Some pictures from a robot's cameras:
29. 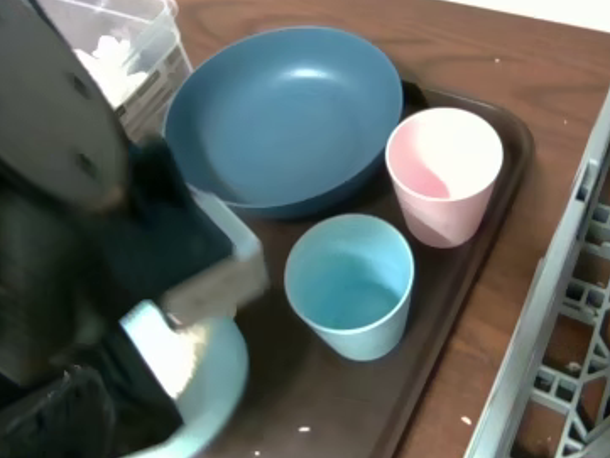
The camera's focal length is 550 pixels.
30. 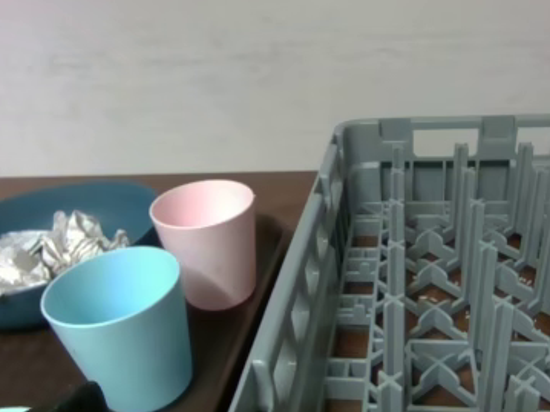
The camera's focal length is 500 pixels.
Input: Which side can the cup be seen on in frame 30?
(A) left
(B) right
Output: (A) left
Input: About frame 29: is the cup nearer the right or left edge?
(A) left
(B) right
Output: (B) right
